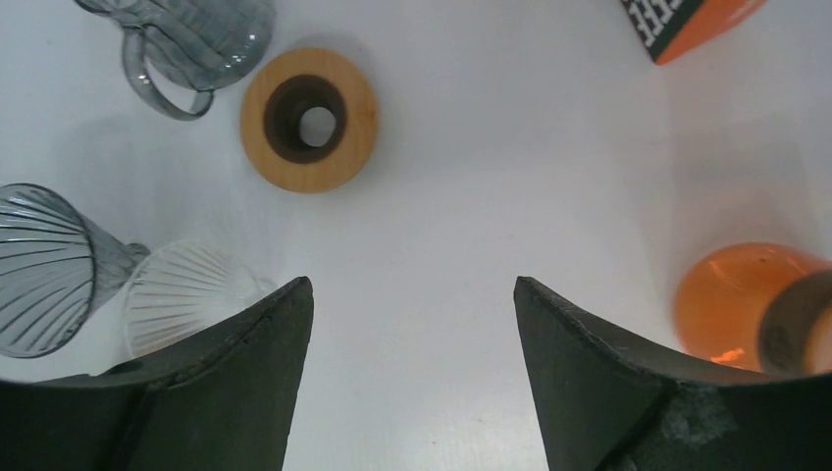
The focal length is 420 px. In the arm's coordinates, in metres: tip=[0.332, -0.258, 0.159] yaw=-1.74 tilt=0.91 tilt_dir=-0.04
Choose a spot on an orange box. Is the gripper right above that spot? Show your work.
Orange box: pixel (677, 24)
Going straight down, the gripper lands at: (451, 266)
Gap right in the image ≈ 0.124 m
Gap up in the image ≈ 0.130 m
Image right, in the arm's axes = (cos(yaw), sin(yaw)) = (cos(-1.74), sin(-1.74)) = (-0.168, -0.986)
Image up, in the arm's axes = (-sin(yaw), cos(yaw)) = (0.986, -0.168)
Move = gap right × image right + gap up × image up = 0.124 × (-0.168, -0.986) + 0.130 × (0.986, -0.168) = (0.107, -0.144) m
New position = tip + move = (0.332, -0.258) + (0.107, -0.144) = (0.439, -0.402) m
Distance to move = √(0.107² + (-0.144)²) = 0.179 m
Lined up (within 0.02 m)? 0.179 ≥ 0.02, so no
